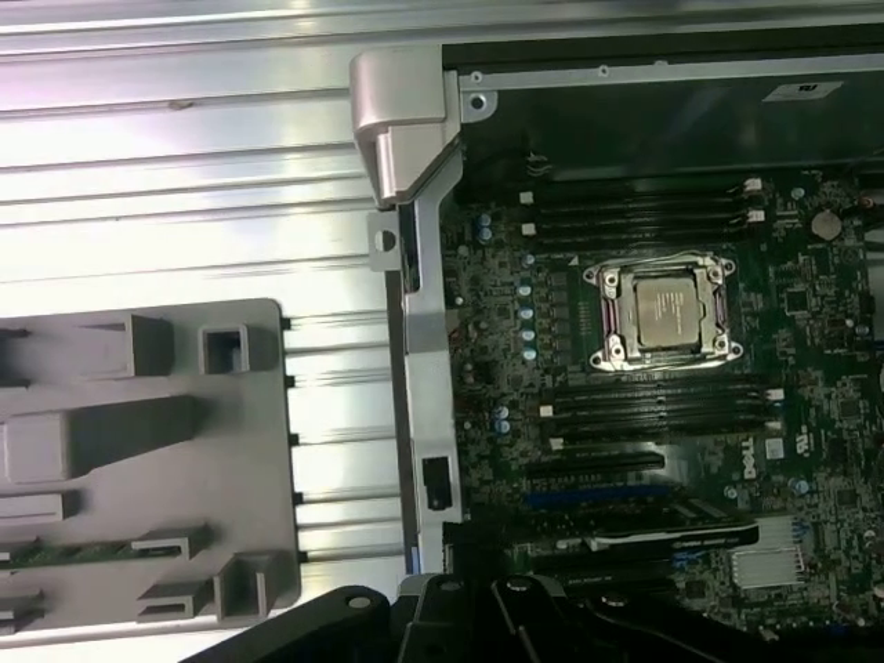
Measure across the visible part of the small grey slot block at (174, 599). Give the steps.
Physical size ≈ 2.2 cm
Edge pixels: (173, 583), (176, 619)
Apparent size = sqrt((176 - 173)^2 + (619 - 583)^2) = 36 px
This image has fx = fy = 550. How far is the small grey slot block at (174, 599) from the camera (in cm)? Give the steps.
Depth = focal length * physical size / apparent size = 550 * 2.2 / 36 = 33.6 cm
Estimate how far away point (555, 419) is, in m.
0.35
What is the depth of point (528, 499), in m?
0.35
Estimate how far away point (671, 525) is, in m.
0.29
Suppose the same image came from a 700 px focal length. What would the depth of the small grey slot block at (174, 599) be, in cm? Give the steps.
Depth = focal length * physical size / apparent size = 700 * 2.2 / 36 = 42.8 cm
